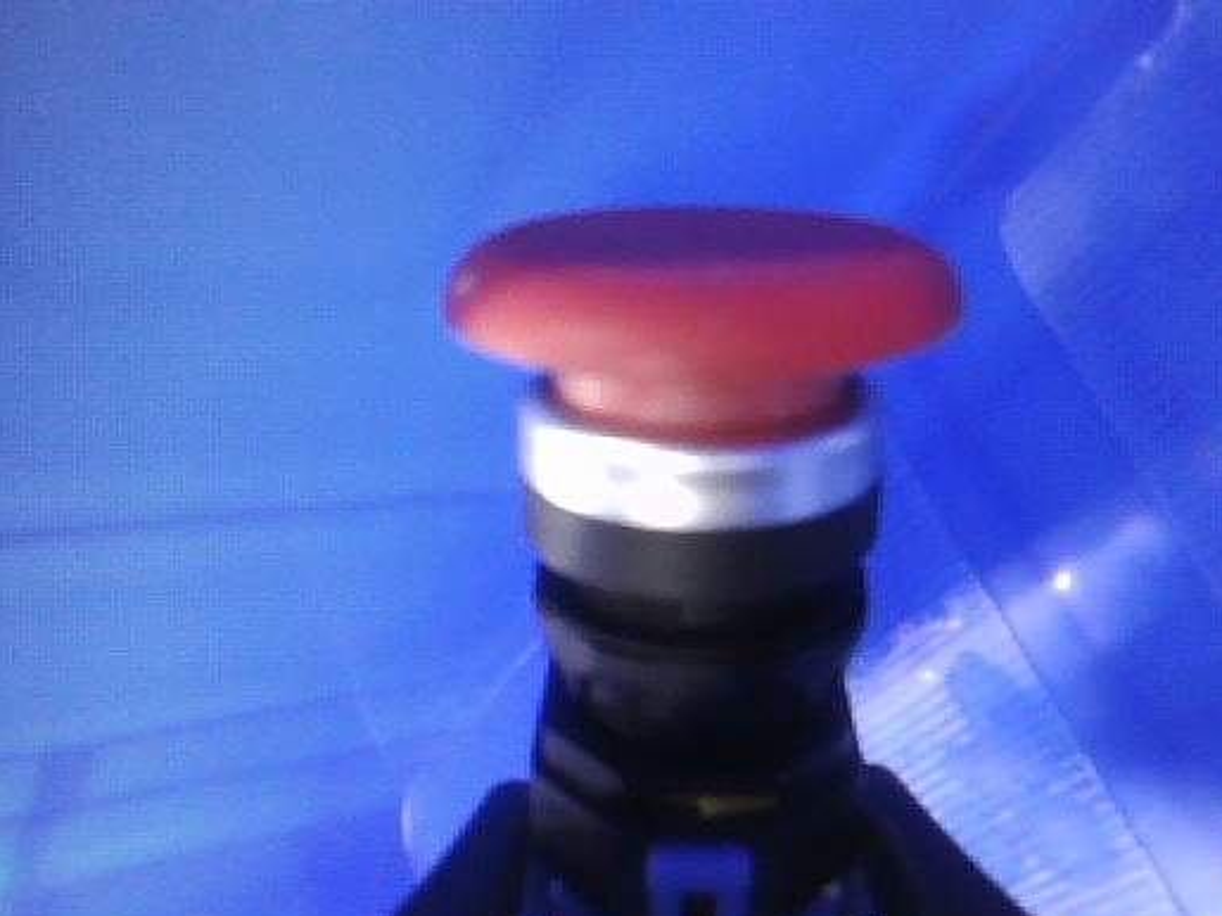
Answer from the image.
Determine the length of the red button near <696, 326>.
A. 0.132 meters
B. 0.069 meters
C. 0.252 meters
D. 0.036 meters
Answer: D
